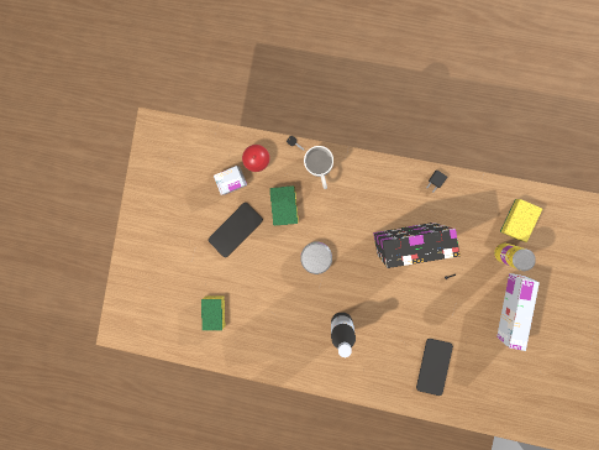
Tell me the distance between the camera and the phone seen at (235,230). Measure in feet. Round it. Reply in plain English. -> Roughly 4ft.
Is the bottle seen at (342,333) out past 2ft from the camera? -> Yes
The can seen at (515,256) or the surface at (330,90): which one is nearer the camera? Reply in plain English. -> The can seen at (515,256) is closer.
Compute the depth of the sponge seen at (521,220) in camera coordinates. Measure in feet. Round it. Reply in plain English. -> The depth is 4ft.
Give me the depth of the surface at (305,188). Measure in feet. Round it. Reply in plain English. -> 4ft from the camera.
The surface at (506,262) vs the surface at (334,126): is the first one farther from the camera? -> No
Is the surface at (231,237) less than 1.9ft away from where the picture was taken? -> No
